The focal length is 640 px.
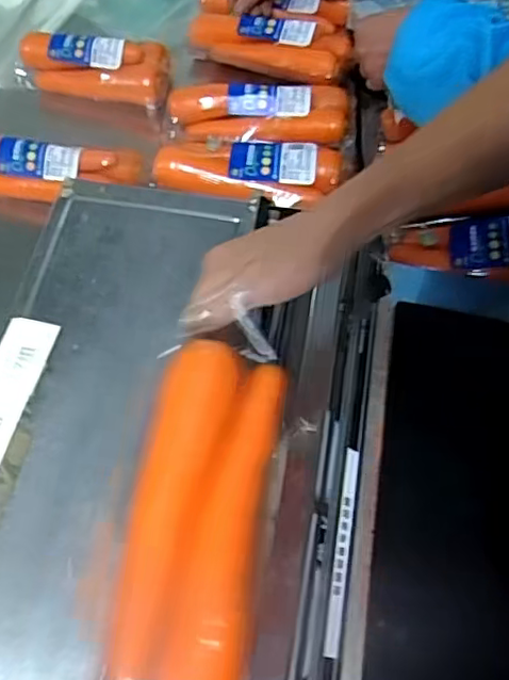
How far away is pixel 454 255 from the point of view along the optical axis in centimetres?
66.9

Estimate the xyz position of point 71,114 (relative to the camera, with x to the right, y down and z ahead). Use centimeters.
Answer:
(-24.0, -29.6, 83.4)

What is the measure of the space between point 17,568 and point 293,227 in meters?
0.281

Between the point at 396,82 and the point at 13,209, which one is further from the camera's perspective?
the point at 13,209

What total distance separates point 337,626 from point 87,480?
0.200m

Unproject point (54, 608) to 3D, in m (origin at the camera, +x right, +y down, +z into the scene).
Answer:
(-0.126, 0.168, 0.409)

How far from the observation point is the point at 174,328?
1.628 feet

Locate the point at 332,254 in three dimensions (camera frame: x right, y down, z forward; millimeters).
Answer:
(48, -52, 391)

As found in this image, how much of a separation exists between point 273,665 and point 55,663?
13.4 cm

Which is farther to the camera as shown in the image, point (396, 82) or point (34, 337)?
point (396, 82)

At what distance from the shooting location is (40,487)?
44.1 centimetres

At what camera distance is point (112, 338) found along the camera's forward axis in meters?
0.492

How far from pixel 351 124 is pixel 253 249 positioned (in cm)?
45.1

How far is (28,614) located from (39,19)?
32.71 inches

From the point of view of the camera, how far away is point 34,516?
432 mm

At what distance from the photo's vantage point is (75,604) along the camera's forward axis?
1.338 feet

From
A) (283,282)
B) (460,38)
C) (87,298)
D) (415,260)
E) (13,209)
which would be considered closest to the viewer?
(283,282)

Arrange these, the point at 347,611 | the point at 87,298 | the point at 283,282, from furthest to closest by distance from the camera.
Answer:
the point at 87,298
the point at 347,611
the point at 283,282

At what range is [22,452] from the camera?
1.482 feet

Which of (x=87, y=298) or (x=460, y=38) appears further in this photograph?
(x=460, y=38)

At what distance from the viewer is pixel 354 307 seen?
1.786 feet

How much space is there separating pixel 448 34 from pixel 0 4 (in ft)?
2.146

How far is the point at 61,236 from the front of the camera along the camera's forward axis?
53.2cm
